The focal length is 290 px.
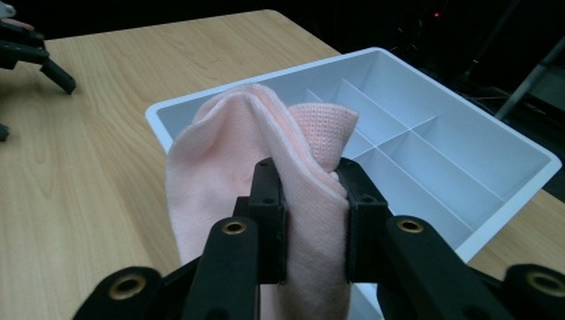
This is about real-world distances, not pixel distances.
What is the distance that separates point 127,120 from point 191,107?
132 mm

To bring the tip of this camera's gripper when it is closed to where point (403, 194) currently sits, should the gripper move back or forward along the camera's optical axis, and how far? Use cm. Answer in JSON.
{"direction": "forward", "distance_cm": 17.3}

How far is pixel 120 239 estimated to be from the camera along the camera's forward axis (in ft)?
0.82

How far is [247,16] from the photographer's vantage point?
600mm

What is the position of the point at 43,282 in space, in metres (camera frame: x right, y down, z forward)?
(-0.182, 0.093, 0.219)

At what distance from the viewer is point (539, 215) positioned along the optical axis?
1.078ft

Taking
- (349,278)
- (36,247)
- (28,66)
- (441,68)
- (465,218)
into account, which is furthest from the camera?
(441,68)

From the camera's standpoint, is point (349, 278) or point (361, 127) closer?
point (349, 278)

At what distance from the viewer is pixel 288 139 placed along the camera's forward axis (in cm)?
8.5

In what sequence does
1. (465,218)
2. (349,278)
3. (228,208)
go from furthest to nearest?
(465,218) > (228,208) > (349,278)

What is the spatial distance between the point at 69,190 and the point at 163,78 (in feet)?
0.68

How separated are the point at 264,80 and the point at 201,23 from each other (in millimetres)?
338

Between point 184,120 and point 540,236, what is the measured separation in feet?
1.27

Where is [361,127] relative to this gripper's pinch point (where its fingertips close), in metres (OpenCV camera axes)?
(0.094, -0.048, 0.262)

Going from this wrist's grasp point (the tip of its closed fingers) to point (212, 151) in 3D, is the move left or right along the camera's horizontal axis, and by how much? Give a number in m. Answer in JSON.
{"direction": "left", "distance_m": 0.034}

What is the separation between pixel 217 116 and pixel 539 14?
91.45 inches

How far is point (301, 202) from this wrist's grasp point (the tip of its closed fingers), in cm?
3.4

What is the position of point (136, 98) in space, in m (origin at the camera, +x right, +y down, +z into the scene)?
(-0.192, -0.081, 0.380)

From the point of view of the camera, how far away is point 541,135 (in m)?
1.75

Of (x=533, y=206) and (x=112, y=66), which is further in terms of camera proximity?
(x=112, y=66)

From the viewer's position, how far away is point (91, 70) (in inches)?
16.14

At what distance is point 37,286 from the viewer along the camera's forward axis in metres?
0.22

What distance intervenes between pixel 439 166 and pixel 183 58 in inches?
15.63

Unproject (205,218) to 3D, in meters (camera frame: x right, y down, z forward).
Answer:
(-0.029, 0.022, 0.109)

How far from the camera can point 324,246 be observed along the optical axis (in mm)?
77

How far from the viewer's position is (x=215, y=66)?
457mm

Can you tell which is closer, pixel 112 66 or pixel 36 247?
pixel 36 247
